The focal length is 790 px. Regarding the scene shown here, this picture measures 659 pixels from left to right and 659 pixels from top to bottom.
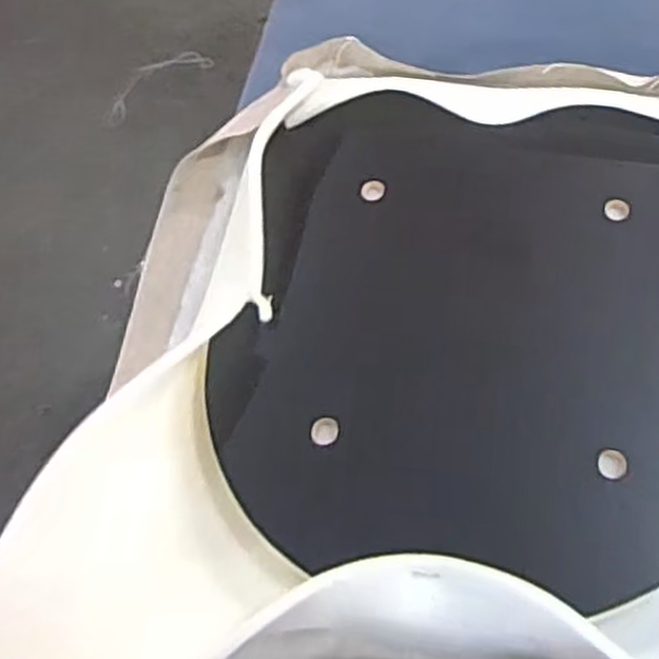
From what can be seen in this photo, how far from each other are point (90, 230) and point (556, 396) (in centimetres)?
143.8

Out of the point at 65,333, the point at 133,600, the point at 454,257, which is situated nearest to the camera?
the point at 133,600

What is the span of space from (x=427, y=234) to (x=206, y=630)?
34.9cm

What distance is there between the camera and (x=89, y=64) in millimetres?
1935

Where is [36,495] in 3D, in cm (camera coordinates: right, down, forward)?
(-19.4, 10.7, 59.7)

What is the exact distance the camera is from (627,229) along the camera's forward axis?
2.146 ft

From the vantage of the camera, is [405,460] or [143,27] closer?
[405,460]

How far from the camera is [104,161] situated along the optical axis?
1881 millimetres

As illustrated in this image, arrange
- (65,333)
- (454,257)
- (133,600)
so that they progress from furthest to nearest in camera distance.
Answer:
(65,333), (454,257), (133,600)

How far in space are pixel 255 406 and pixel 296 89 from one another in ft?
0.973

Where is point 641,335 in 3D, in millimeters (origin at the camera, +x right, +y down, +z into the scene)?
(251, 5, 617)

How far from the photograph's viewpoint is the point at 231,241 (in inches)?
27.89

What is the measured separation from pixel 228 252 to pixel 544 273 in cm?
27.5

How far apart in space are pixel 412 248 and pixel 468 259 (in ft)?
0.165

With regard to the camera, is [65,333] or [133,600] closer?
[133,600]

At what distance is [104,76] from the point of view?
1.929m

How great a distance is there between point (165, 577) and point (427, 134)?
0.426 metres

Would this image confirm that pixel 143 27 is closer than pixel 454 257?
No

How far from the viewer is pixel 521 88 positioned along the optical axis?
0.724 meters

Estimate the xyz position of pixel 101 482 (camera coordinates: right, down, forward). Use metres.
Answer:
(-0.158, 0.104, 0.622)

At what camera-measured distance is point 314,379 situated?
65.9 centimetres

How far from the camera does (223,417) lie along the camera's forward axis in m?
0.658

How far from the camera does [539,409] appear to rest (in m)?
0.620
